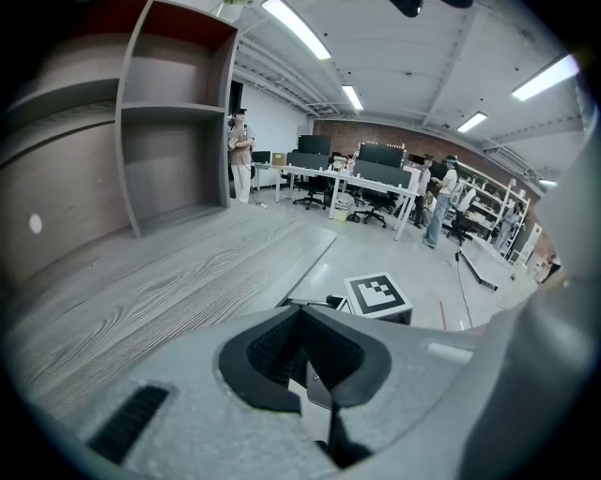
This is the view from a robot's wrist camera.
[INFO] distance camera to pixel (212, 255): 0.21 m
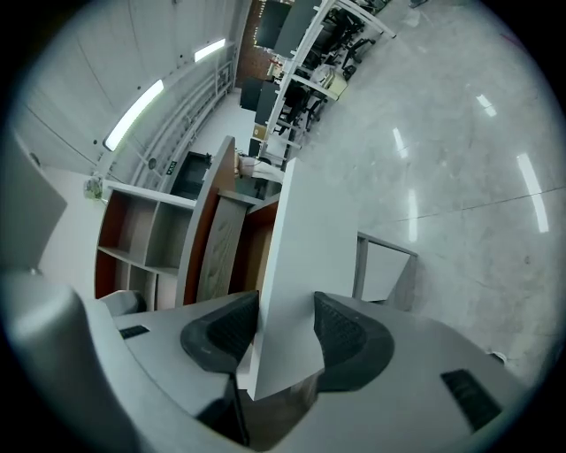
[INFO] distance camera to pixel (182, 129): 2.44 m
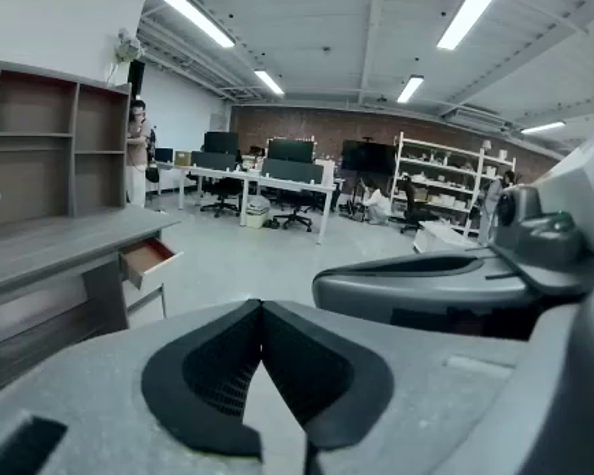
[INFO] distance camera to pixel (369, 179): 5.01 m
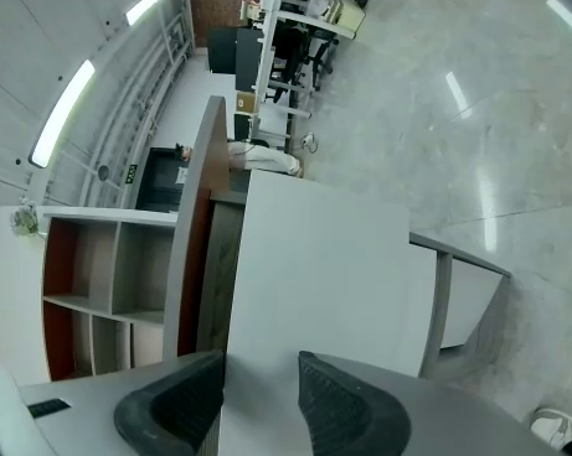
[INFO] distance camera to pixel (261, 102): 2.29 m
